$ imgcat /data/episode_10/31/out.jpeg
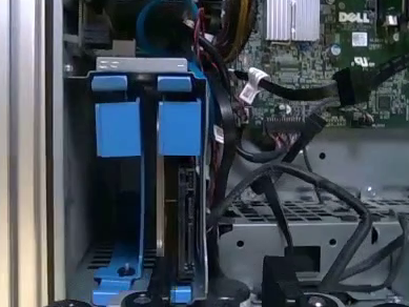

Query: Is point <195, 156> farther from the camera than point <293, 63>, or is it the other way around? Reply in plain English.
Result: Checking point <195, 156> against point <293, 63>, the farther from the camera turns out to be point <293, 63>.
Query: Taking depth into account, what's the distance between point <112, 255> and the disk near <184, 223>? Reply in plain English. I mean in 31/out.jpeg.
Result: The estimated distance from the disk near <184, 223> to point <112, 255> is 82 millimeters.
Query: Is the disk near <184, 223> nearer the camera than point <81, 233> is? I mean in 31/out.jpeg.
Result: yes
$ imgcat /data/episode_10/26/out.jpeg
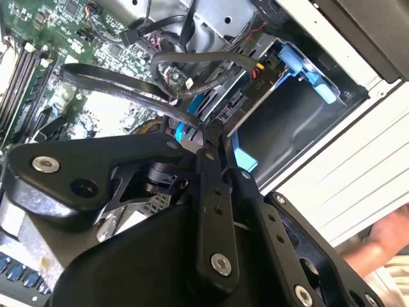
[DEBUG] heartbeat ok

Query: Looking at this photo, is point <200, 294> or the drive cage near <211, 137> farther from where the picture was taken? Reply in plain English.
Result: Between the drive cage near <211, 137> and point <200, 294>, the one that lies farther from the camera is the drive cage near <211, 137>.
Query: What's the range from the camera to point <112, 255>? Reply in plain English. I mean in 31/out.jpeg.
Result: The camera is separated from point <112, 255> by 269 millimeters.
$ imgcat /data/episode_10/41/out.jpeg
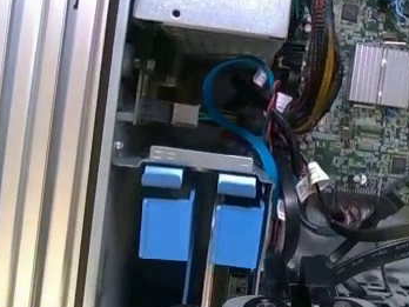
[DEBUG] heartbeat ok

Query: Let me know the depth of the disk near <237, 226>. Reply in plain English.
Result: The depth at the disk near <237, 226> is 200 millimeters.
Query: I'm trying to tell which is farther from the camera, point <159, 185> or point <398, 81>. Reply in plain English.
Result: Of point <159, 185> and point <398, 81>, the one with the larger depth is point <398, 81>.
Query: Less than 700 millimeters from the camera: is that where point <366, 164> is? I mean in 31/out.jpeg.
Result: yes
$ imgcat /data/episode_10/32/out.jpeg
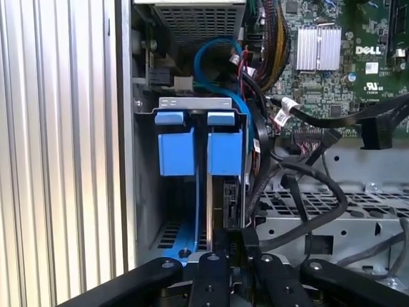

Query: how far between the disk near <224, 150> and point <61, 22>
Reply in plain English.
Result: The segment joining the disk near <224, 150> and point <61, 22> has a length of 275 millimeters.
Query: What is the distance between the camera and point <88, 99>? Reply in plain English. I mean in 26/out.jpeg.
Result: From the look of it, point <88, 99> is 317 millimeters from the camera.
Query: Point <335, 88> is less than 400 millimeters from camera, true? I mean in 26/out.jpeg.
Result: yes
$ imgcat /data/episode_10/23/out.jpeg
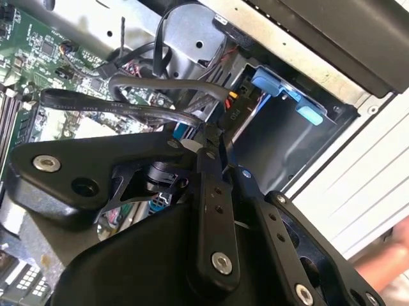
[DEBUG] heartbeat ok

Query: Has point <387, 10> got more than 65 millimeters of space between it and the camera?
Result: yes
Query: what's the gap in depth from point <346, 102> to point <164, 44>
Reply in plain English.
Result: The range offset of point <164, 44> beyond point <346, 102> is 56 millimeters.
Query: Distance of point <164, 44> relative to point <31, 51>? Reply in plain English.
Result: A straight line from point <31, 51> to point <164, 44> would be 177 millimeters long.
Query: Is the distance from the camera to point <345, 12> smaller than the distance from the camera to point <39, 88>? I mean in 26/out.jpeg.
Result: yes
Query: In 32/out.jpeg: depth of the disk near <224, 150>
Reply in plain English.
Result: The depth of the disk near <224, 150> is 172 millimeters.
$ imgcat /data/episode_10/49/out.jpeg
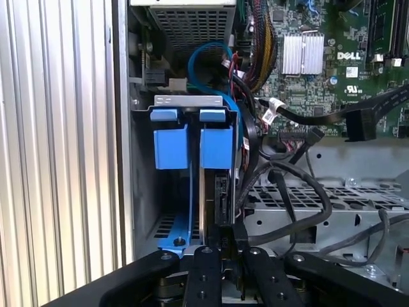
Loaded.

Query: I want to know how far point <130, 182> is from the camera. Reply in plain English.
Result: Point <130, 182> lies at roughly 159 millimeters from the camera.
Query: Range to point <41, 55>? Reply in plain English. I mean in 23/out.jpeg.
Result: The depth at point <41, 55> is 272 millimeters.
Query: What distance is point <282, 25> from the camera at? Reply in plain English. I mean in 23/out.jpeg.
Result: Point <282, 25> lies at roughly 119 millimeters from the camera.
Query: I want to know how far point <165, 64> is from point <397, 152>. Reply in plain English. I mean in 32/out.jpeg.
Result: A string stretched from point <165, 64> to point <397, 152> would measure 276 millimeters.
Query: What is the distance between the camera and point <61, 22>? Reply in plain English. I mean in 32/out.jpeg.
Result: The distance between the lens and point <61, 22> is 323 millimeters.
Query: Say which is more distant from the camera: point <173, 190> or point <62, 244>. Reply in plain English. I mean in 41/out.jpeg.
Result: Checking point <173, 190> against point <62, 244>, the farther from the camera turns out to be point <62, 244>.
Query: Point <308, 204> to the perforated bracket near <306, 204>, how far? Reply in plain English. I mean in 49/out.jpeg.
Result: Going straight from point <308, 204> to the perforated bracket near <306, 204> covers 2 millimeters.
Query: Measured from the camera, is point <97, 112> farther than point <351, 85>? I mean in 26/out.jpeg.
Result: yes
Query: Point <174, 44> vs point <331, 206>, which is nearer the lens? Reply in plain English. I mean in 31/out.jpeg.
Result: Comparing point <174, 44> with point <331, 206>, the nearer to the camera is point <174, 44>.
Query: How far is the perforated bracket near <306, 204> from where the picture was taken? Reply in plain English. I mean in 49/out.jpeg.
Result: The perforated bracket near <306, 204> appears at a camera distance of 244 millimeters.
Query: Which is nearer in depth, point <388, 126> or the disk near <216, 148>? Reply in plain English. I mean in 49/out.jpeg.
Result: Looking at point <388, 126> and the disk near <216, 148>, the camera sits closer to the disk near <216, 148>.
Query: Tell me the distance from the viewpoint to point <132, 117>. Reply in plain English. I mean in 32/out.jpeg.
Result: From the look of it, point <132, 117> is 164 millimeters from the camera.
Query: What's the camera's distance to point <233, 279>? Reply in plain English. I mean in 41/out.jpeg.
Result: The picture puts point <233, 279> at a depth of 208 millimeters.
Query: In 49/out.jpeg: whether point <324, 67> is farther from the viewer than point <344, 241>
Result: yes
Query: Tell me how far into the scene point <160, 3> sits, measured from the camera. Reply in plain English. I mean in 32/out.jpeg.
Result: The depth of point <160, 3> is 155 millimeters.
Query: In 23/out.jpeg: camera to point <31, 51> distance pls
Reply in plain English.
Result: The range from the camera to point <31, 51> is 271 millimeters.
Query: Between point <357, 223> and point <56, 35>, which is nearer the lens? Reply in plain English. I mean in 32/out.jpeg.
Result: Comparing how far point <56, 35> and point <357, 223> are from the camera, the nearer is point <357, 223>.
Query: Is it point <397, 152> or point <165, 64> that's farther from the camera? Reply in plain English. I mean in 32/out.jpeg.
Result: Ranking point <397, 152> and point <165, 64> by depth, the farther comes out as point <397, 152>.
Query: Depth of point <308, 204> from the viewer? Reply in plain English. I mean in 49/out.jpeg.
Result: The distance between the camera and point <308, 204> comes out to 244 millimeters.
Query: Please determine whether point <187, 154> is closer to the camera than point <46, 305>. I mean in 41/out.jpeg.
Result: yes
